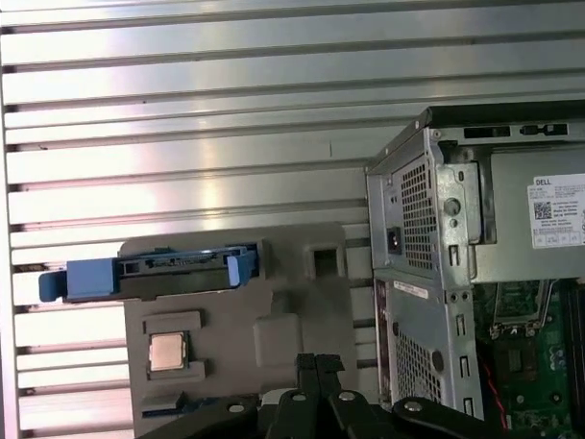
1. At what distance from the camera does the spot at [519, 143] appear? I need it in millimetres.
218 millimetres
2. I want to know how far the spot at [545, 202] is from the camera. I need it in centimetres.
22.4 centimetres
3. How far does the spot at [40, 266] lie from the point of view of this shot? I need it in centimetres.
37.7 centimetres
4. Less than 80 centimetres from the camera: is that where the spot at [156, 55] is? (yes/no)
Yes
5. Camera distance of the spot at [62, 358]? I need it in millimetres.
367 millimetres
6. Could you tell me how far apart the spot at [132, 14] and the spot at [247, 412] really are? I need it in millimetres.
413 millimetres
